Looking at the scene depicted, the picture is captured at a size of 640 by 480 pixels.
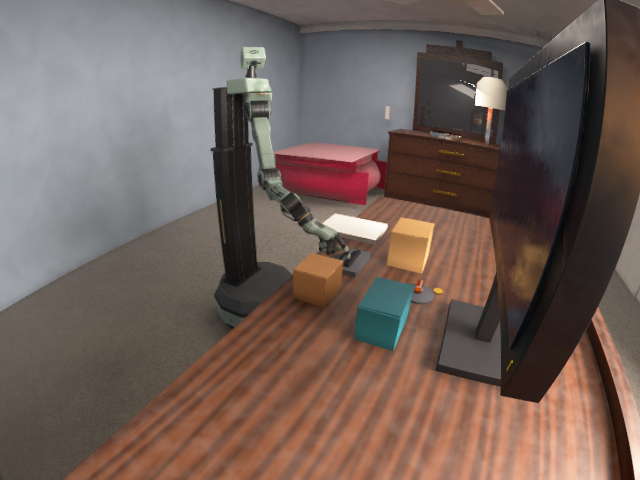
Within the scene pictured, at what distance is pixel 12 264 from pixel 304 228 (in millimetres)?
2779

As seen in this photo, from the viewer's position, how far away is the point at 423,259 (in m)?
1.157

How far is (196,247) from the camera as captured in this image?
2.972 m

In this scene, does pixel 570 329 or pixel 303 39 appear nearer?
pixel 570 329

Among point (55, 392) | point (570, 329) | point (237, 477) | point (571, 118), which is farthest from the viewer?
point (55, 392)

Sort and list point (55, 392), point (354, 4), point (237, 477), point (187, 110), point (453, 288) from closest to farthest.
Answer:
point (237, 477) < point (453, 288) < point (55, 392) < point (187, 110) < point (354, 4)

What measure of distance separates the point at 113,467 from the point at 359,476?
514mm

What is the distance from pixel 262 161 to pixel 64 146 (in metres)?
2.241

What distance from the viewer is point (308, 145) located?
4.909 m

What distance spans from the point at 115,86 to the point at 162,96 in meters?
0.641

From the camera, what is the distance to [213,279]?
2463 mm

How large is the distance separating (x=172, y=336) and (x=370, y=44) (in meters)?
5.245

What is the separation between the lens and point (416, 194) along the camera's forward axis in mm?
4344

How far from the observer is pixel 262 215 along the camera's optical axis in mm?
3804

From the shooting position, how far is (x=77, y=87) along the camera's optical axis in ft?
6.595

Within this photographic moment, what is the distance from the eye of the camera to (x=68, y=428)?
40.62 inches

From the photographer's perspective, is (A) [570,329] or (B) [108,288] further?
(B) [108,288]

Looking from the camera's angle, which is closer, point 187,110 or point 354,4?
point 187,110

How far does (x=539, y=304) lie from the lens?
0.327m

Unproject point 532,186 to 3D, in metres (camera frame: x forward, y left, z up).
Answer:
(0.440, -0.366, 0.092)

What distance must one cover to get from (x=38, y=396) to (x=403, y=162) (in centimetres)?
472.9

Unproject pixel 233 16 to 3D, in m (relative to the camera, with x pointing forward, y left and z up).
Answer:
(3.460, 1.224, 3.164)

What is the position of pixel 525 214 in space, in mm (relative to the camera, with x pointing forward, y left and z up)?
(466, -367, 45)
